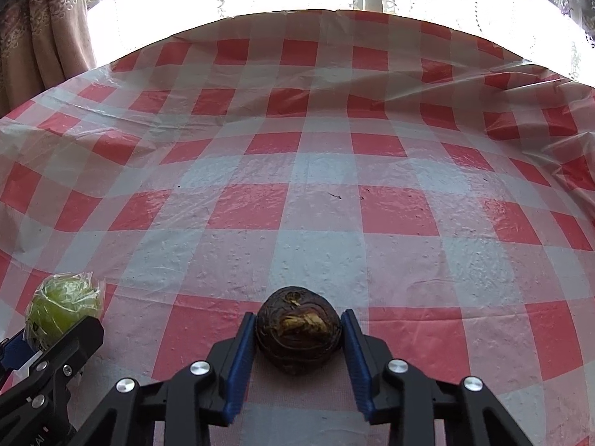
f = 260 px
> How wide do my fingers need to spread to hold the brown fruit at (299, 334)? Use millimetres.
Around 39 mm, I'd say.
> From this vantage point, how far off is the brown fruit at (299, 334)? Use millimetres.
The depth is 105 mm.
